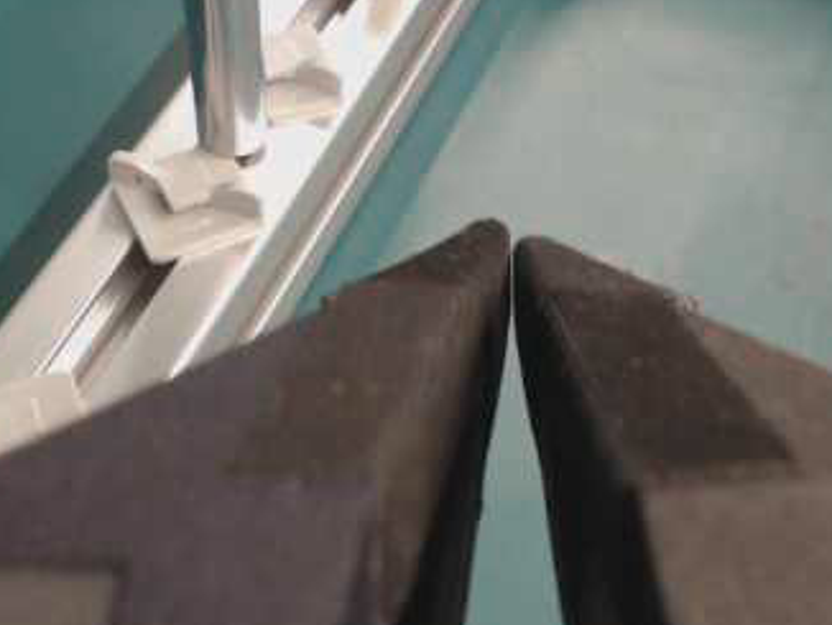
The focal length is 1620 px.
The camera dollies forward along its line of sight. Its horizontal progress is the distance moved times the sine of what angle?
38 deg
